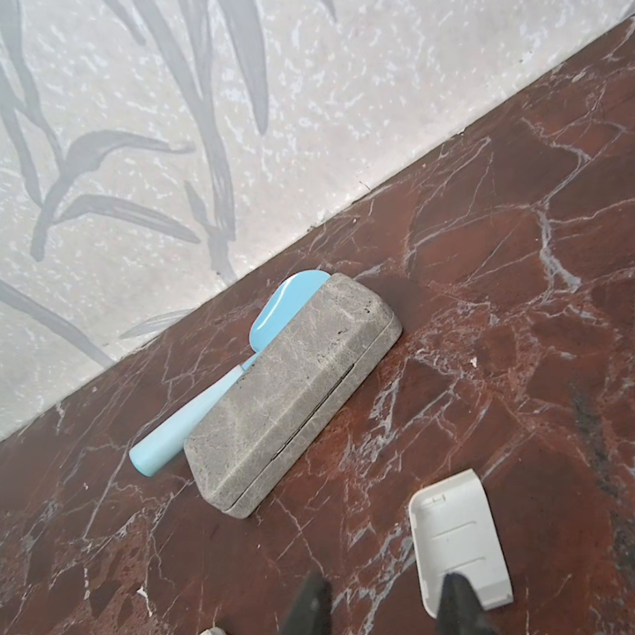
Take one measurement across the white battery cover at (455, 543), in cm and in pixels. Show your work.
Actual span: about 3.9 cm
Edges: (414, 552), (497, 536)
Span in pixels = sqrt((497 - 414)^2 + (552 - 536)^2) = 85 px
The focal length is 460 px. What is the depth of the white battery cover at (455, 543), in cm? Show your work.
Depth = focal length * actual span / span in pixels = 460 * 3.9 / 85 = 21.1 cm
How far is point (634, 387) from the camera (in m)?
0.218
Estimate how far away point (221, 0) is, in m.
0.384
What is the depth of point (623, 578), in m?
0.179
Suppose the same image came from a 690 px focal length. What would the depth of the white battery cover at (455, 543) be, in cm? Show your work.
Depth = focal length * actual span / span in pixels = 690 * 3.9 / 85 = 31.7 cm
